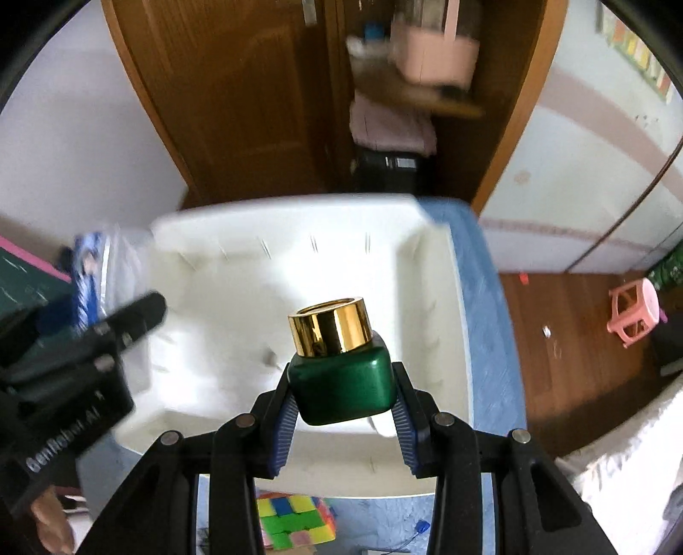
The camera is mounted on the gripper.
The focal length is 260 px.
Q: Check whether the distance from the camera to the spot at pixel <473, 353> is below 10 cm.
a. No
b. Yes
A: a
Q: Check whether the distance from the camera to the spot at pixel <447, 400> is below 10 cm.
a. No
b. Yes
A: a
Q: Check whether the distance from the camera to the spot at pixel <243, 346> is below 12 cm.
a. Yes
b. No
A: b
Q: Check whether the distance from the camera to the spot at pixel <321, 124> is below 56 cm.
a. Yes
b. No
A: b
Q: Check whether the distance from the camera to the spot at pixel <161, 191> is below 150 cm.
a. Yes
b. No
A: a
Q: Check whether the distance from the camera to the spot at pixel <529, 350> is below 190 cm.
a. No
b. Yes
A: b
